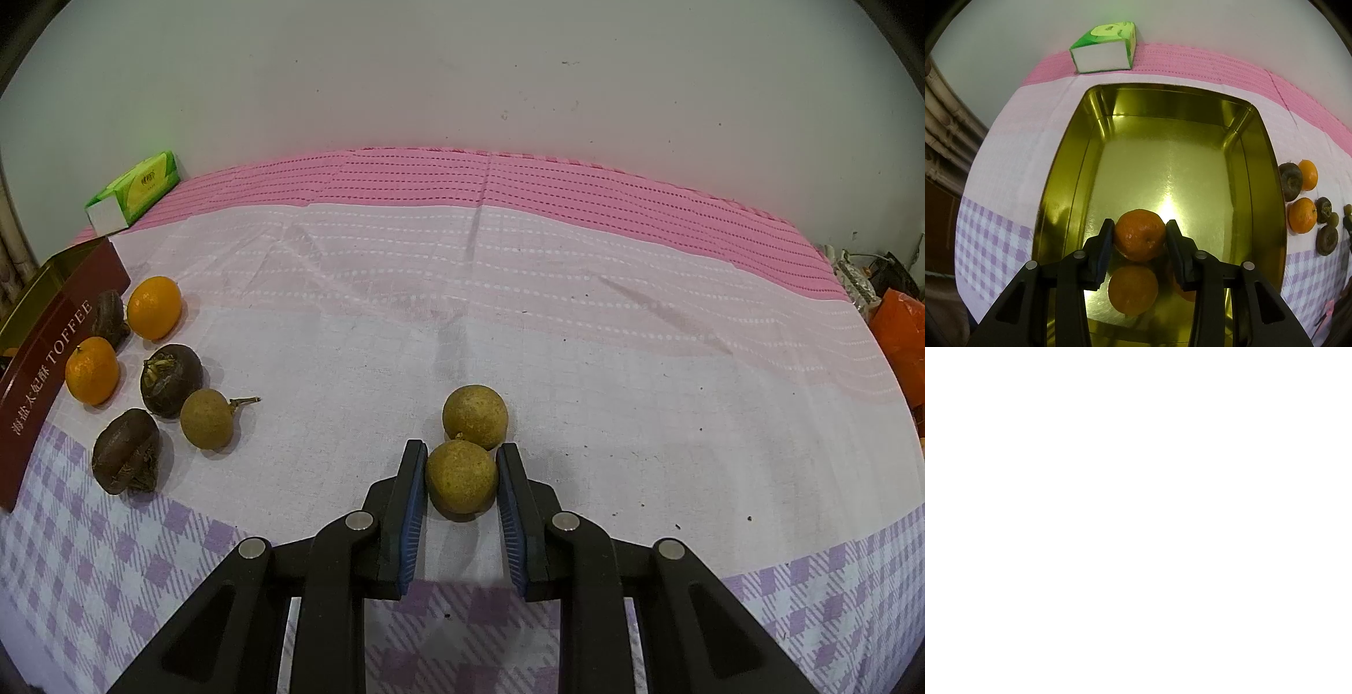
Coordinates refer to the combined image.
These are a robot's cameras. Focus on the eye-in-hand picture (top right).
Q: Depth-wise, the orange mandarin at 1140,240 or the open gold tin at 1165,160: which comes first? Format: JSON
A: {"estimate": "orange mandarin"}
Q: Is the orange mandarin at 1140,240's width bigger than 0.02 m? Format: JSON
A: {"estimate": true}
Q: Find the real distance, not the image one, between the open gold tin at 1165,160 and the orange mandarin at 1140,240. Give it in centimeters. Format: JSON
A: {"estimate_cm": 8}
